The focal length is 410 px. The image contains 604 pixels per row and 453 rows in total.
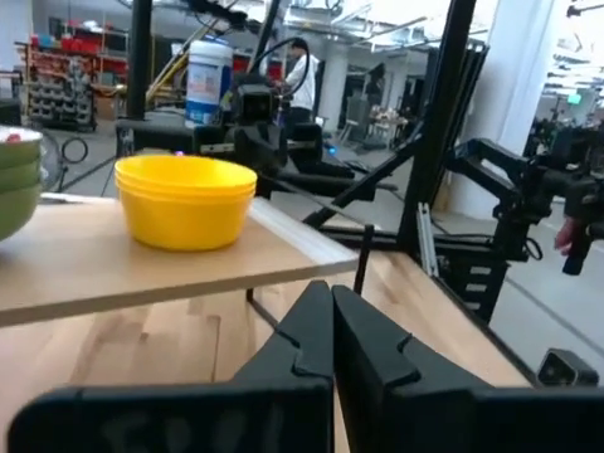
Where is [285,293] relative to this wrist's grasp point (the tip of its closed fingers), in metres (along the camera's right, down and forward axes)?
(-0.034, 0.079, 0.489)

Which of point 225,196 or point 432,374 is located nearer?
point 432,374

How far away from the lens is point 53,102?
13.912 ft

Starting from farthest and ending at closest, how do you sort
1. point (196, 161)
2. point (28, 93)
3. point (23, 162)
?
1. point (28, 93)
2. point (196, 161)
3. point (23, 162)

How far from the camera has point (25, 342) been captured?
412 millimetres

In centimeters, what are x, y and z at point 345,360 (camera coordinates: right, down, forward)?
(0.9, 2.8, 8.4)

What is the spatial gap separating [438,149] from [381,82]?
13.792 ft

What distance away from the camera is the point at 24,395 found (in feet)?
1.15

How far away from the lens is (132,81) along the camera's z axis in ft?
3.47

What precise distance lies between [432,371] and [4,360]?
0.46 m

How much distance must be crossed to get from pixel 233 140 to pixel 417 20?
458.5 centimetres

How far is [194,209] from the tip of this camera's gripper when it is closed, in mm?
234

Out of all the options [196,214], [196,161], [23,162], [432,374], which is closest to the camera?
[432,374]

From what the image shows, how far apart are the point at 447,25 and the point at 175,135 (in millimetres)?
692

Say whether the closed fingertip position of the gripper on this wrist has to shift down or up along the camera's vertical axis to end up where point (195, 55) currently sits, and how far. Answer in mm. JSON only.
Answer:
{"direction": "up", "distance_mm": 439}

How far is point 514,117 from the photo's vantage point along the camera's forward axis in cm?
398.6

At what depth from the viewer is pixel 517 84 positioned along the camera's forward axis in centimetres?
386.0

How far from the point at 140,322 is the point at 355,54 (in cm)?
466.0

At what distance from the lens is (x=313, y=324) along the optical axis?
79mm

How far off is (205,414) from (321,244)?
0.37 m

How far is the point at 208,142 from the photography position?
602 millimetres

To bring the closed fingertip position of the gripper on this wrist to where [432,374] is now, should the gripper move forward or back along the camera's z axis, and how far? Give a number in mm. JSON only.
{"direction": "back", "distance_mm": 48}

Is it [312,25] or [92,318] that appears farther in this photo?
[312,25]

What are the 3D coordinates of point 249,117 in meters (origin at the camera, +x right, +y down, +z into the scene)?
(-0.071, -0.147, 0.551)

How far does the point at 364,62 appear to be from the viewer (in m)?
4.61

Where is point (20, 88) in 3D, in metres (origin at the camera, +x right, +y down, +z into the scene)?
(-2.910, -1.425, 4.151)

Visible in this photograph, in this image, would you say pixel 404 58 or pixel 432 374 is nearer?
pixel 432 374
